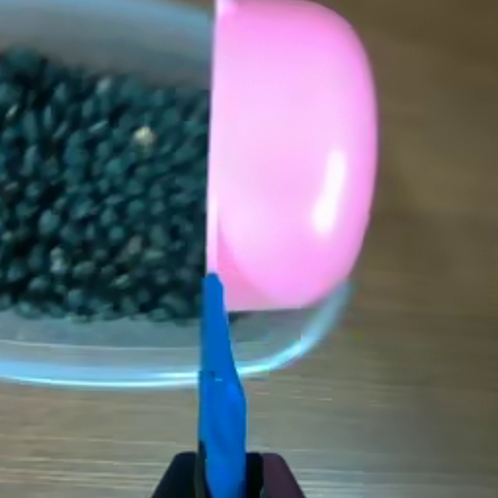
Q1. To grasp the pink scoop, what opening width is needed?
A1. 3.2 centimetres

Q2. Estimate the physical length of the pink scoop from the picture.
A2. 6.2 centimetres

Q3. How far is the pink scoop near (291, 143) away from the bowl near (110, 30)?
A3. 10.9 centimetres

